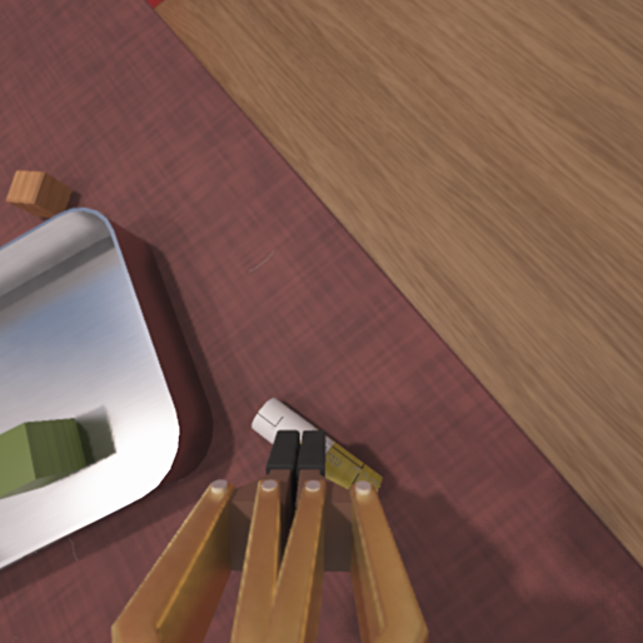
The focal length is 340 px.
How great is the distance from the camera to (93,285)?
8.56 inches

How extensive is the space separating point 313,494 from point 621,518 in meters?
0.96

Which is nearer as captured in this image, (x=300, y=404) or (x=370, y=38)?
(x=300, y=404)

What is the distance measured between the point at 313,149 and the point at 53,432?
103.5cm

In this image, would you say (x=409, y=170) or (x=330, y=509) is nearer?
(x=330, y=509)

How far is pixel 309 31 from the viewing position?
1126 millimetres

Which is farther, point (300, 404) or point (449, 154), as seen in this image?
point (449, 154)

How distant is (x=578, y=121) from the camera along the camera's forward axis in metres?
0.90

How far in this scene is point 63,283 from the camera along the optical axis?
0.729 ft

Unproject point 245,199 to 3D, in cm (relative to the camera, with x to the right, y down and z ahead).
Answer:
(-4.7, -7.5, 21.3)

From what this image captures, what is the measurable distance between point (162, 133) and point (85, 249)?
0.09 metres

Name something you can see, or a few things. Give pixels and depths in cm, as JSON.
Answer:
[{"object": "tray", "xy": [84, 372], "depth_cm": 20.6}, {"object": "block", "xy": [39, 194], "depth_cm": 21.8}, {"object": "cube", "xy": [29, 457], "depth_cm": 16.9}, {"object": "battery", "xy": [335, 455], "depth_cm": 15.8}]

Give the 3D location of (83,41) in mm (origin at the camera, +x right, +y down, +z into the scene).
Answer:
(-185, -217, 268)

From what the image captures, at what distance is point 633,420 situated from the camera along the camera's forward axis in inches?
29.53

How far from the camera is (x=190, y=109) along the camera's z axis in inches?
9.25

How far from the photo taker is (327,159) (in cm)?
102.0

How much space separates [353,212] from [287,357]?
2.810 ft

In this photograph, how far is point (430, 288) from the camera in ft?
2.92
